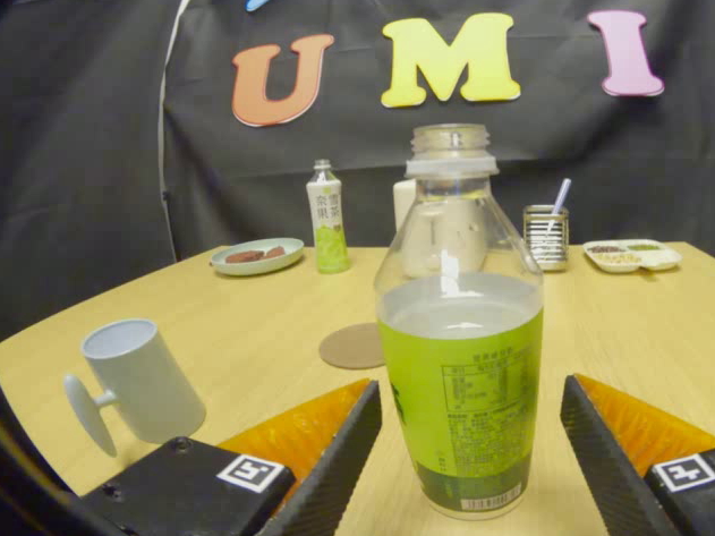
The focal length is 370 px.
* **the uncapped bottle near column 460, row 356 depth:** 0.111 metres
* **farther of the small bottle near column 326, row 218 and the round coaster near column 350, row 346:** The small bottle
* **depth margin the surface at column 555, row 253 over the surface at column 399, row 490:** 0.333 metres
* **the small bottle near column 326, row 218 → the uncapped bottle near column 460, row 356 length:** 0.528 metres
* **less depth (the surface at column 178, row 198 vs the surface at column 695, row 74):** The surface at column 695, row 74
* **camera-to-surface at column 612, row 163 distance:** 0.605 metres
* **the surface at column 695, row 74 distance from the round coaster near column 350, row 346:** 0.946 metres
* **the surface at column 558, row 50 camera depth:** 0.578 metres
